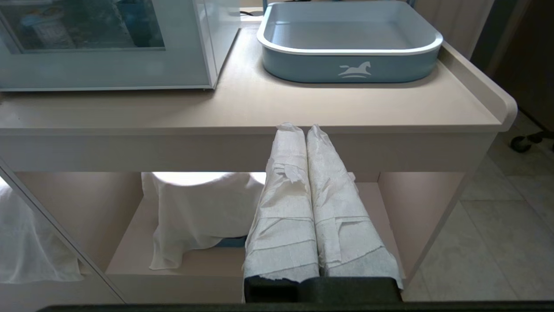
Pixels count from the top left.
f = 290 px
From the look of it, the door at [106, 67] is 47.0 cm from the camera.
The spot at [138, 113] has a depth from the camera of 46.0 cm.
The camera is separated from the spot at [75, 79] by 48.4 cm.
Seen from the camera, the spot at [116, 205] lies at a depth of 83.7 cm.
Measured from the camera, the spot at [23, 146] is 47.6 cm away.
The distance between the lens and the spot at [189, 119] is 44.5 cm.
Between the spot at [401, 109] and the spot at [435, 283], the one lying at greater depth is the spot at [435, 283].
Measured in 3D, the distance from the door at [106, 67] to the spot at [401, 109] is 48.1 cm.
